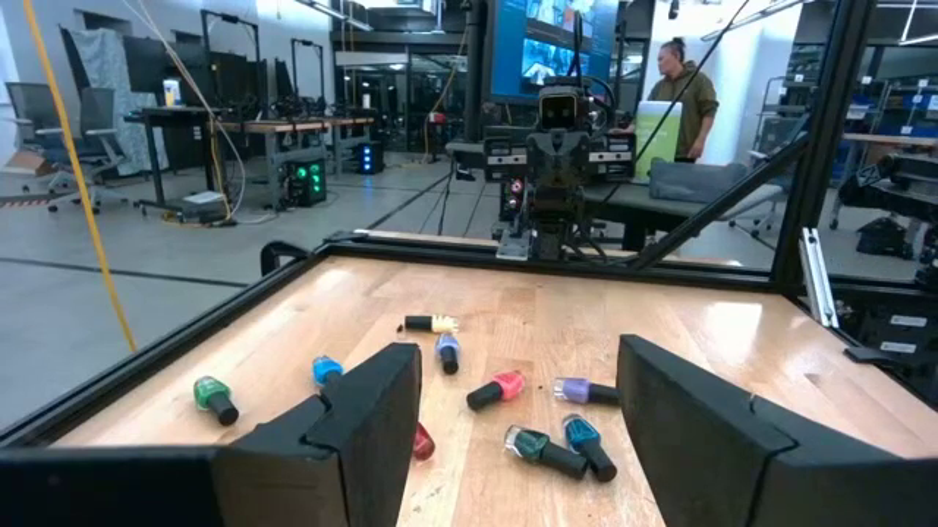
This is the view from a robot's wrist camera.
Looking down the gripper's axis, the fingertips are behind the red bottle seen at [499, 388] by 0.259 m.
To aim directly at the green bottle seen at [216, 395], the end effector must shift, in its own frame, down.
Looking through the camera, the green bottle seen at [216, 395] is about 0.381 m away.
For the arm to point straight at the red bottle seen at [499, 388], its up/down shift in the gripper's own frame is 0.185 m down.
